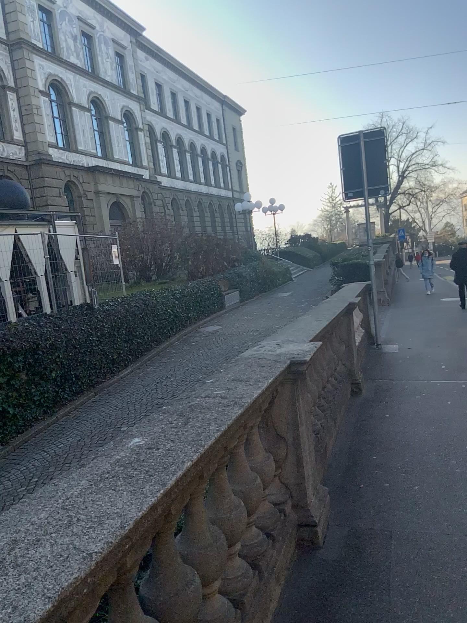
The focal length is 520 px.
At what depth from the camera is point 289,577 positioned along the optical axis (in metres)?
2.55

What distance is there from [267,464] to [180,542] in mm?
952

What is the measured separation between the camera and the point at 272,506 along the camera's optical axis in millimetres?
2680

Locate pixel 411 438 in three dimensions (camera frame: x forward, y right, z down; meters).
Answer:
(4.27, 1.48, 1.11)

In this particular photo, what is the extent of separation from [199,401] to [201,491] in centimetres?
32

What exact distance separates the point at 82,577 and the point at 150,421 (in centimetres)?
79

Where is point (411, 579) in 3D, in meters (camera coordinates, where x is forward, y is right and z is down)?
(2.47, 0.86, 1.32)

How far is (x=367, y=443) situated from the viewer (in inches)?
167

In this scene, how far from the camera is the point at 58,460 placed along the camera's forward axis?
4.76ft

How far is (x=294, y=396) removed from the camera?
286 centimetres

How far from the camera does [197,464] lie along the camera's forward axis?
149 cm

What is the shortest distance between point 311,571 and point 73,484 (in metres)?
1.80

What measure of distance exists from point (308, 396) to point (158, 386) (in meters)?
1.65

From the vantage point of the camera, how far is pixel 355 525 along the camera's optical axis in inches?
117

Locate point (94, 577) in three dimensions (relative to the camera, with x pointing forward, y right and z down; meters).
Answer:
(1.01, -0.27, 0.54)

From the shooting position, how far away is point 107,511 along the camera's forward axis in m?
1.11

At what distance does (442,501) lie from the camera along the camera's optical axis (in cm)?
319
